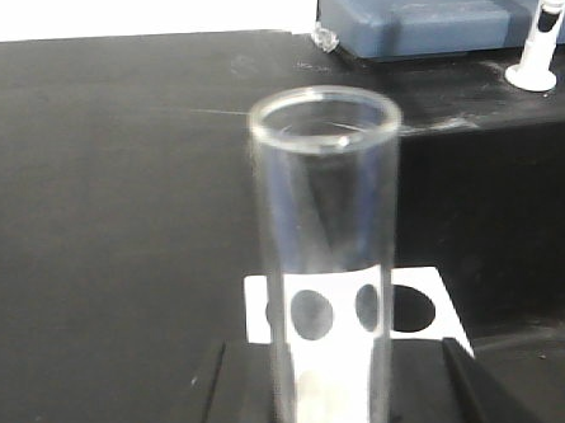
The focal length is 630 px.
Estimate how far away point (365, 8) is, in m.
0.57
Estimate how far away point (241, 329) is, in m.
0.33
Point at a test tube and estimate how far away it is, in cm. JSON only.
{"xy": [325, 141], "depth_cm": 8.5}
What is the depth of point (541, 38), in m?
0.52
